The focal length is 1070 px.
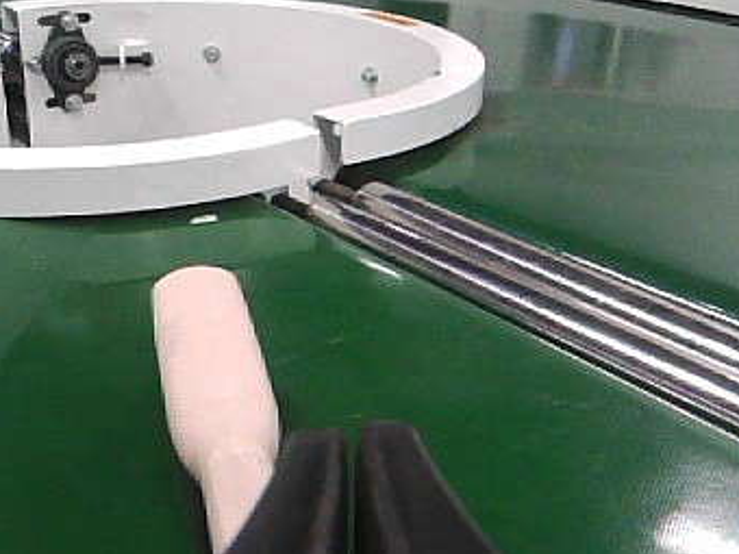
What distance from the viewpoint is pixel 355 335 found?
1.762ft

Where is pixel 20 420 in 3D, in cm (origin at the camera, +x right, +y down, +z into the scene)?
(-14.8, 6.1, 45.8)

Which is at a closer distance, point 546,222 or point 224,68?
point 546,222

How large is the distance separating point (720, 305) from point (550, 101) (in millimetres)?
417

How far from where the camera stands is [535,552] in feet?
1.28

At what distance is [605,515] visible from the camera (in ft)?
1.34

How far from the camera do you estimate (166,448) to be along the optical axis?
1.444 ft

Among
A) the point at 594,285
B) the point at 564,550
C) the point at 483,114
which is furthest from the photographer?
the point at 483,114

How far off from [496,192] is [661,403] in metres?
0.28

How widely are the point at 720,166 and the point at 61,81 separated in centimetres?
68.8

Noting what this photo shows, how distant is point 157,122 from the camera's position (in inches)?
47.08

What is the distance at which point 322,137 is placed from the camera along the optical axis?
738mm

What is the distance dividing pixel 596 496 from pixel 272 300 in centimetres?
21.6

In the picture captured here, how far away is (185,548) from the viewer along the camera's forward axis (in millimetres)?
385

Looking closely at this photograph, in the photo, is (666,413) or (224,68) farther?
(224,68)

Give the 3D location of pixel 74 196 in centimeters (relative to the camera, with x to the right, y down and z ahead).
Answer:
(-17.9, -4.9, 65.2)

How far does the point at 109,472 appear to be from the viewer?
1.395 feet

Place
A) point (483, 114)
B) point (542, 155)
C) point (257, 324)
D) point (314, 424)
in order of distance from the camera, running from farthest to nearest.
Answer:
point (483, 114) → point (542, 155) → point (257, 324) → point (314, 424)

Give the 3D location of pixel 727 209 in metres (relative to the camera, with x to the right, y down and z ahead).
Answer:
(0.237, -0.045, 0.722)

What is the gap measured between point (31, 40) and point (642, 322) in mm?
790

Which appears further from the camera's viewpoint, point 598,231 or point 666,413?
point 598,231

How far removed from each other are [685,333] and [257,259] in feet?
0.78

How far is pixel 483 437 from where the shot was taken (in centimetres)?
45.7
